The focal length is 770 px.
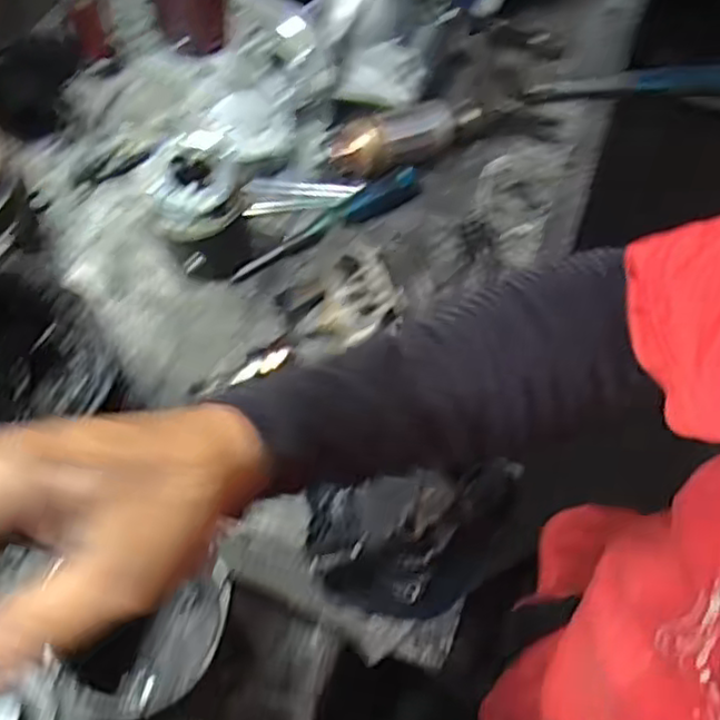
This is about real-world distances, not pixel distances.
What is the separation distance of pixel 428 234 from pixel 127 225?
0.274 m

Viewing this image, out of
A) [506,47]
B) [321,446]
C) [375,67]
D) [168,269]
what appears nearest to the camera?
[321,446]

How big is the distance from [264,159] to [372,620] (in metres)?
0.404

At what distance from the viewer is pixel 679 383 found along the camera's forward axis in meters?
0.353

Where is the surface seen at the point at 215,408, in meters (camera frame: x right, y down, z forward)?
(-0.055, 0.019, 0.292)

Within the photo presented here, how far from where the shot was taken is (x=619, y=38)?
0.854 metres

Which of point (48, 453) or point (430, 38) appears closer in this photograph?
point (48, 453)

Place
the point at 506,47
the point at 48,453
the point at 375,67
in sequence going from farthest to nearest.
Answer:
the point at 506,47 > the point at 375,67 > the point at 48,453

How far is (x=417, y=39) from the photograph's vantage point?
0.751 metres

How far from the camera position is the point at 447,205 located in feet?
2.374

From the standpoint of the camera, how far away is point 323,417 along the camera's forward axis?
0.307 metres

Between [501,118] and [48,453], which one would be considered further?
[501,118]

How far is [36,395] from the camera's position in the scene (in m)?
0.555

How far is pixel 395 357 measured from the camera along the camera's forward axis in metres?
0.337

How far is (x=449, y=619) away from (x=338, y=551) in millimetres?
96

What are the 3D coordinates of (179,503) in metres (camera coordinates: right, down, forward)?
(-0.060, 0.048, 0.257)

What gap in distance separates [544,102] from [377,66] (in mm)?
178

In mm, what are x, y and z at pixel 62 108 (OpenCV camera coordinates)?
(-286, -242, 712)

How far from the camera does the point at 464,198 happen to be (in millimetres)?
728

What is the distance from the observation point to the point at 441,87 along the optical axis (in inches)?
30.88

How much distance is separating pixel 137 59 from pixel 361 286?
1.345 feet

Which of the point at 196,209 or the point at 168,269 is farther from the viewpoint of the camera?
the point at 168,269

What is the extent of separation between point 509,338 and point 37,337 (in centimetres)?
36.6
